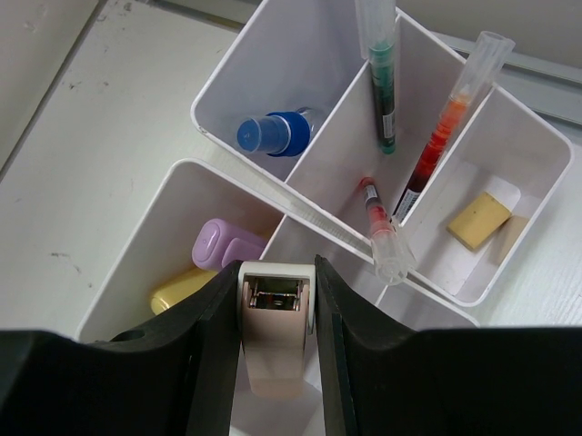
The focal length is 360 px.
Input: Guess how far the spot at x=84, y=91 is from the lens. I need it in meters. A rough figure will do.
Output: About 0.37 m.
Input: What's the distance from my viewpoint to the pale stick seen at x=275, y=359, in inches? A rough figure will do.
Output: Somewhere near 5 in.
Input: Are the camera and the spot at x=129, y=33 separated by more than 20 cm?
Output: yes
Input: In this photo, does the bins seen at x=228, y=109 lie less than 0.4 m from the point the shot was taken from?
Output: yes
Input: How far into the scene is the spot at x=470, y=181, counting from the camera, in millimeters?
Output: 240 mm, roughly.
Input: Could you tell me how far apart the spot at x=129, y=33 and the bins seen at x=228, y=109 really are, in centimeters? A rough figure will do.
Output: Approximately 28 cm.
